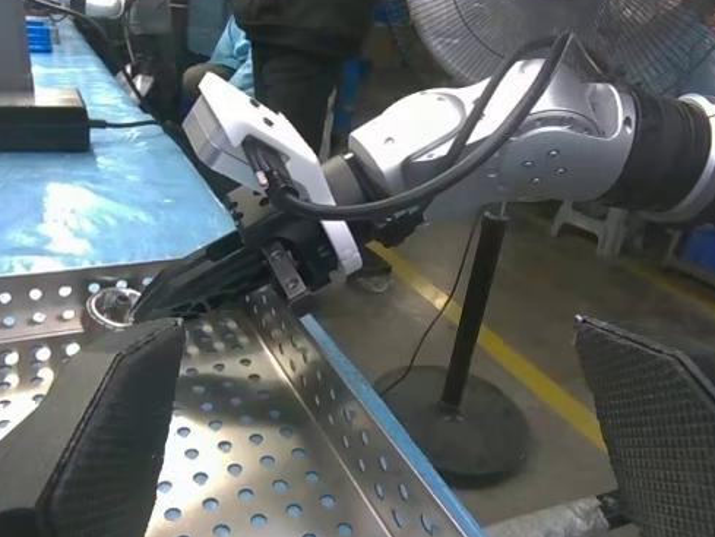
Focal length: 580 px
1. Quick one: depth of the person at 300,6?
roughly 41.7 in
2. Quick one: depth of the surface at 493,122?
roughly 11.4 in
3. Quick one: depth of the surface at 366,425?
roughly 9.4 in
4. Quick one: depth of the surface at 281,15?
roughly 42.1 in
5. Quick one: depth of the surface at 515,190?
roughly 12.3 in
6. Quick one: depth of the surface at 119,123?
roughly 29.1 in
